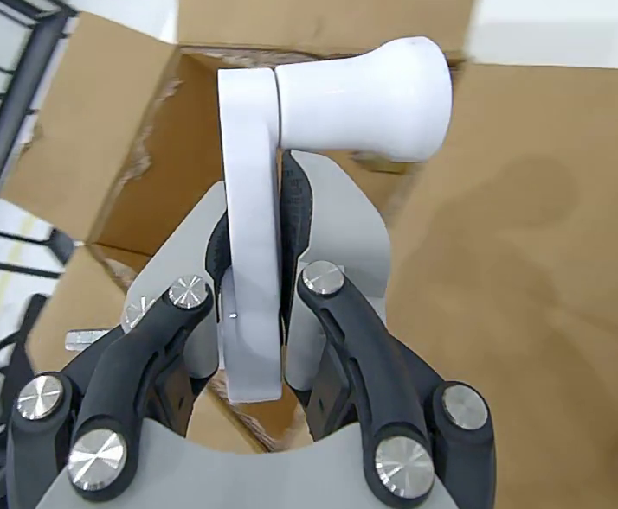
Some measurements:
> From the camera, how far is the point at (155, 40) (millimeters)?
389mm
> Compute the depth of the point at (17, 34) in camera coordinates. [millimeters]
3176mm
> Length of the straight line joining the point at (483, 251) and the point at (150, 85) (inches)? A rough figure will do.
14in
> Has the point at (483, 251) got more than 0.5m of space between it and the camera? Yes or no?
no
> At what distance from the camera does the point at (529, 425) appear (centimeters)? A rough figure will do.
16cm
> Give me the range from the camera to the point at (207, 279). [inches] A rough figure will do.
4in
